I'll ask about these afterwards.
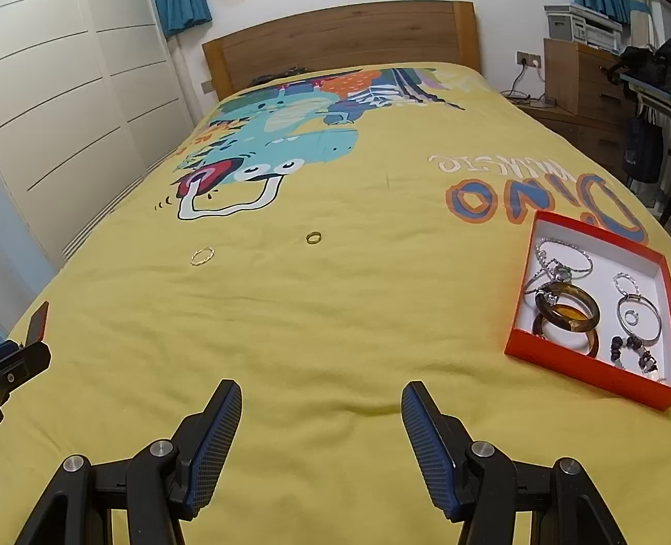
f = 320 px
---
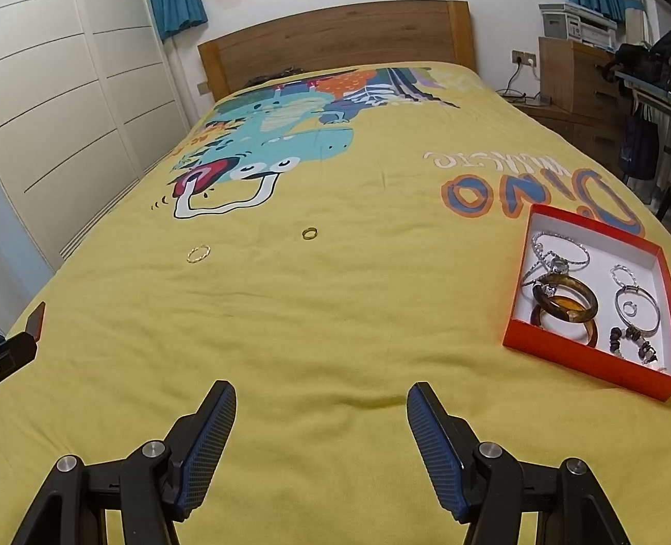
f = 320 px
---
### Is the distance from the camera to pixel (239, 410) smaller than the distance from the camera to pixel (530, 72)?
yep

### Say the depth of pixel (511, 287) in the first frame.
0.303 metres

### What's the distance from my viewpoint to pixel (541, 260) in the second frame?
0.312 metres

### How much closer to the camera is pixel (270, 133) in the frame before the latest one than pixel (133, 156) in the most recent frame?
0.387 metres

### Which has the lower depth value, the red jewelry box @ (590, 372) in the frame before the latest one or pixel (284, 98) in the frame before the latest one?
the red jewelry box @ (590, 372) in the frame before the latest one

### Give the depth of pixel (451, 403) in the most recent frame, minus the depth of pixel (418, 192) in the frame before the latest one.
-0.241 metres

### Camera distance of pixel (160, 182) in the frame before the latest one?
0.835 metres

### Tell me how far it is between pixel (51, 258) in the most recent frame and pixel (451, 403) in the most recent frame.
1.329 metres

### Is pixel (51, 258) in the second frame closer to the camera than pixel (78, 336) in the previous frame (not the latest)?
nope

